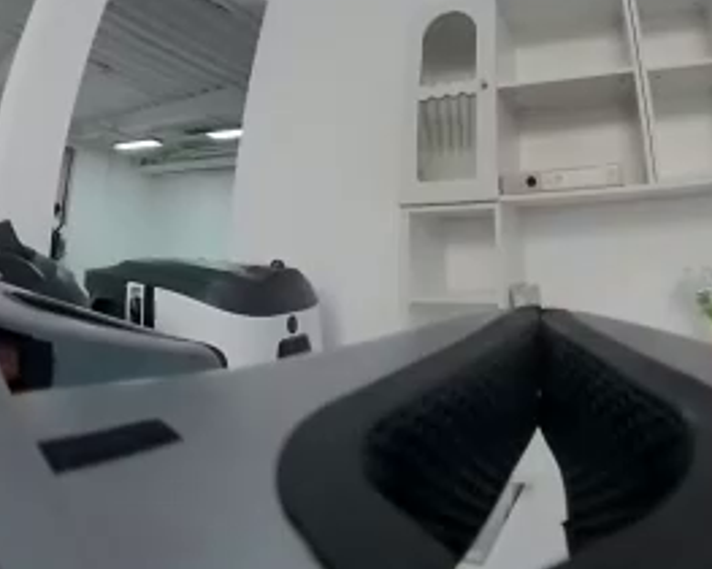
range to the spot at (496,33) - 98.8 cm.
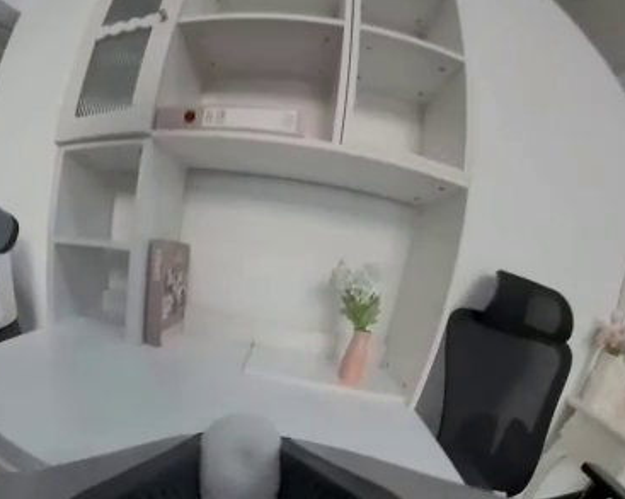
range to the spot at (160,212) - 59.6 cm.
